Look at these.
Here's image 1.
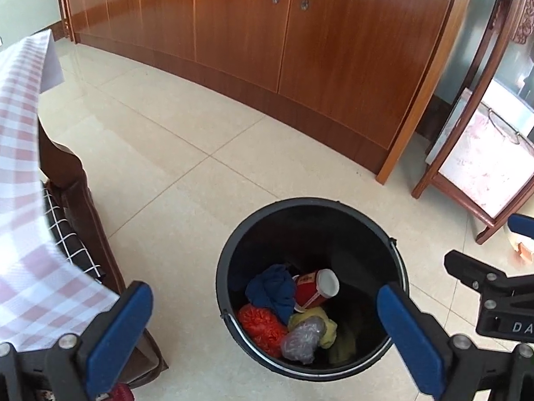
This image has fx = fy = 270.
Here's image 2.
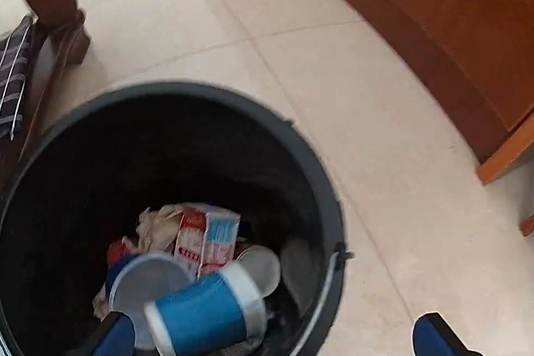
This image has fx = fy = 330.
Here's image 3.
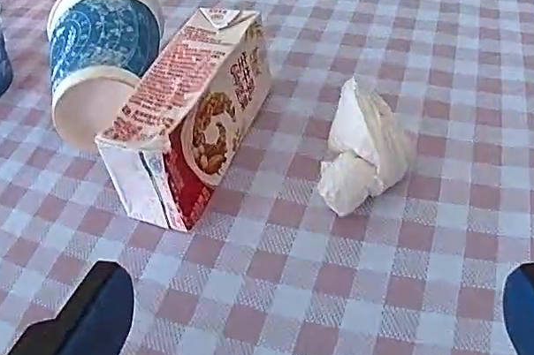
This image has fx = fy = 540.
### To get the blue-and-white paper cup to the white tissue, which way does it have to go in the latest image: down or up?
Down

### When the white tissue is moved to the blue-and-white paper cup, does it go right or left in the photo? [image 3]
Left

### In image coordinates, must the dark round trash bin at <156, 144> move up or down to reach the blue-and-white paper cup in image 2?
Down

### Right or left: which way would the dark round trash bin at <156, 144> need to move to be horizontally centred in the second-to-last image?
Right

